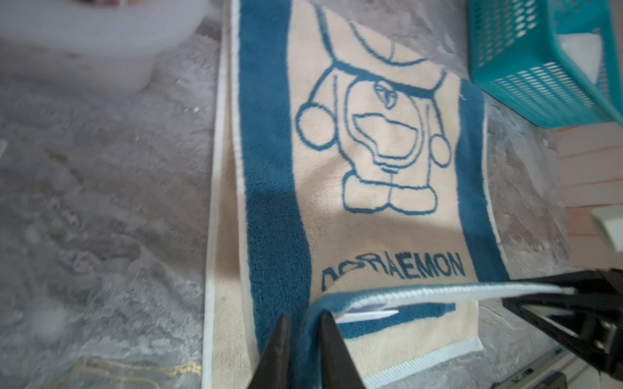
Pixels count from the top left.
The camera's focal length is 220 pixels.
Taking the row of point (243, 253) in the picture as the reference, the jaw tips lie below it.
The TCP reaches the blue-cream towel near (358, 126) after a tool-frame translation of 2.3 inches to the right, 2.0 inches up and 6.9 inches forward.
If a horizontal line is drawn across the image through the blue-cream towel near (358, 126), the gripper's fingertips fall below it.
